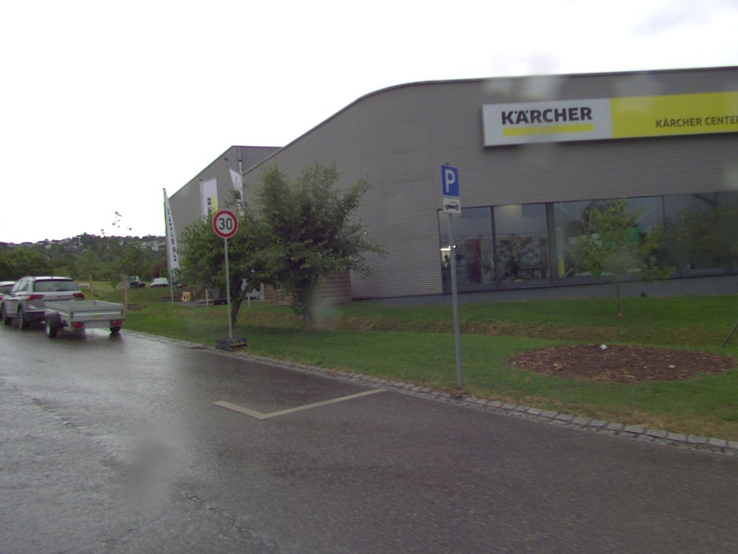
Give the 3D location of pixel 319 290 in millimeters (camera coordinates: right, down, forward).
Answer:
(-1262, 342, 12975)

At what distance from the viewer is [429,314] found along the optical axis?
53.7 feet

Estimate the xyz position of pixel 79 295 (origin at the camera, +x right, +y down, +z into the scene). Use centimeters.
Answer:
(-960, 60, 1711)

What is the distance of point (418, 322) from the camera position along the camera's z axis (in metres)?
15.5

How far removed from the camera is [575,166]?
19.2m

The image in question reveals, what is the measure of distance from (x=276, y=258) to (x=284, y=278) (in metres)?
2.24

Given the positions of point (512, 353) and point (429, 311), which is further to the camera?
point (429, 311)

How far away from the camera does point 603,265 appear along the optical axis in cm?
1425

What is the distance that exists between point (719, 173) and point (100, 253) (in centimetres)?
2369

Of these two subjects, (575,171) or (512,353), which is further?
(575,171)

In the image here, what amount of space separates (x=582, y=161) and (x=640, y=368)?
1309 centimetres

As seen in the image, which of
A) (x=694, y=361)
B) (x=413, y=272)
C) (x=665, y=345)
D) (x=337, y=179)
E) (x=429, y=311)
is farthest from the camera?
(x=413, y=272)

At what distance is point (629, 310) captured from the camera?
51.1 ft

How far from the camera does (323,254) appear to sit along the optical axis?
12.6 meters

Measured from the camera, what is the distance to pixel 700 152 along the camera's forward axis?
1934 centimetres

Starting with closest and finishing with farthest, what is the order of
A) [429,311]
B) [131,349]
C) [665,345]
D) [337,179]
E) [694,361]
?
[694,361]
[665,345]
[131,349]
[337,179]
[429,311]

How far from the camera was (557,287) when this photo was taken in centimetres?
1905

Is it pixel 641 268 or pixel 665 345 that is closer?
pixel 665 345

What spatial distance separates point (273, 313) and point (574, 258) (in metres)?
10.5

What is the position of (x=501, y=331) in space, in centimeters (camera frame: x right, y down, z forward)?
(368, 147, 1421)

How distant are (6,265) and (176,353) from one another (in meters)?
32.2

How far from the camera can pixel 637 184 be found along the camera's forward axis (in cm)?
1923

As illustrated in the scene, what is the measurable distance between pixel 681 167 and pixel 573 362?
14.6 metres
